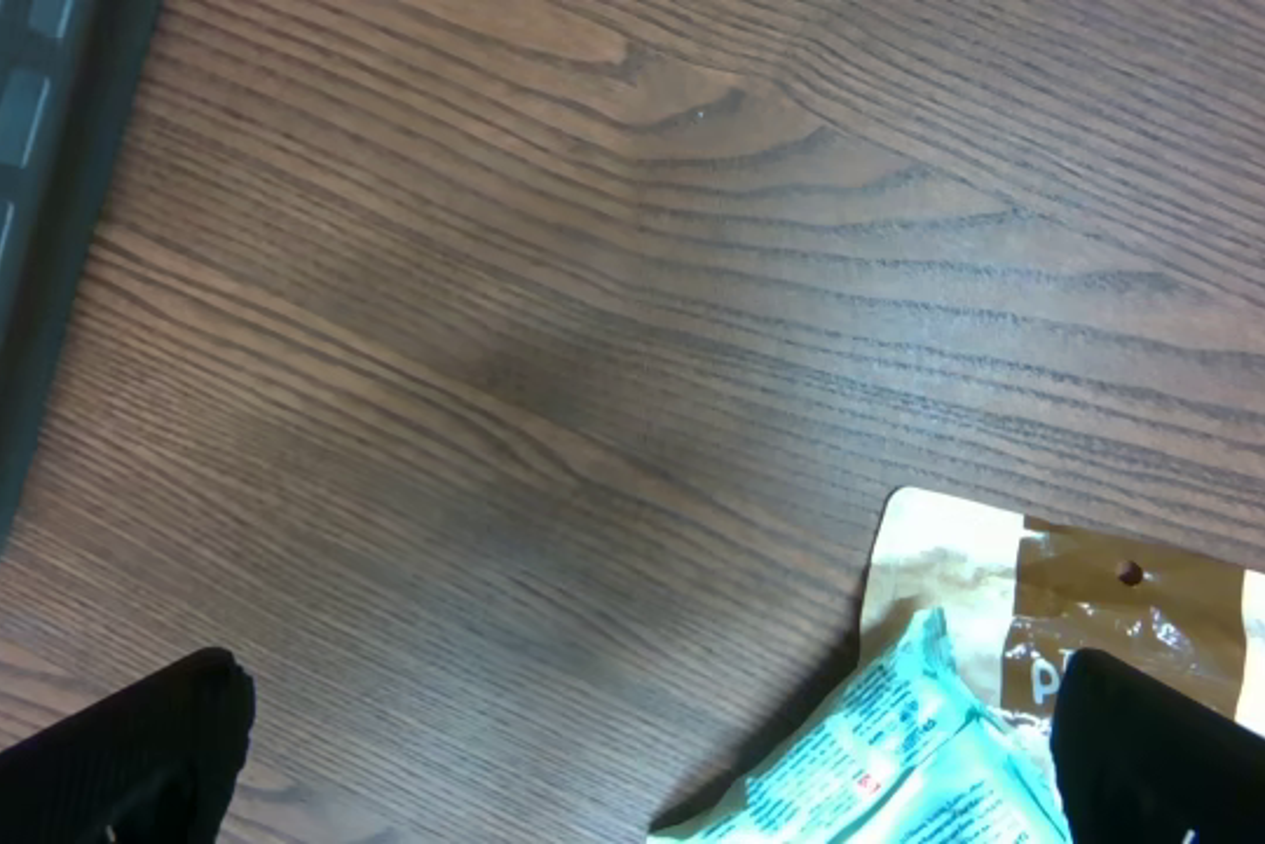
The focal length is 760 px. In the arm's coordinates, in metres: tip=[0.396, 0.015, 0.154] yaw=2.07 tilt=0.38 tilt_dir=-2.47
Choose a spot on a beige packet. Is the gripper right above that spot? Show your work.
Beige packet: at (1254, 641)
Going straight down, the gripper lands at: (669, 485)
Gap right in the image ≈ 0.186 m
Gap up in the image ≈ -0.046 m
Image right, in the arm's axes = (cos(yaw), sin(yaw)) = (cos(2.07), sin(2.07)) = (-0.479, 0.878)
Image up, in the arm's axes = (-sin(yaw), cos(yaw)) = (-0.878, -0.479)
Move = gap right · image right + gap up · image up = 0.186 · (-0.479, 0.878) + (-0.046) · (-0.878, -0.479) = (-0.049, 0.185) m
Target = tip + move = (0.396, 0.015) + (-0.049, 0.185) = (0.347, 0.200) m
Distance to move = √((-0.049)² + 0.185²) = 0.191 m
Lined up (within 0.02 m)? 0.191 ≥ 0.02, so no
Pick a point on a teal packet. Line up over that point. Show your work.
Teal packet: at (900, 770)
Going straight down, the gripper lands at: (669, 485)
Gap right in the image ≈ 0.070 m
Gap up in the image ≈ -0.078 m
Image right, in the arm's axes = (cos(yaw), sin(yaw)) = (cos(2.07), sin(2.07)) = (-0.479, 0.878)
Image up, in the arm's axes = (-sin(yaw), cos(yaw)) = (-0.878, -0.479)
Move = gap right · image right + gap up · image up = 0.070 · (-0.479, 0.878) + (-0.078) · (-0.878, -0.479) = (0.035, 0.099) m
Target = tip + move = (0.396, 0.015) + (0.035, 0.099) = (0.431, 0.114) m
Distance to move = √(0.035² + 0.099²) = 0.105 m
Lined up before the move (within 0.02 m)? 0.105 ≥ 0.02, so no
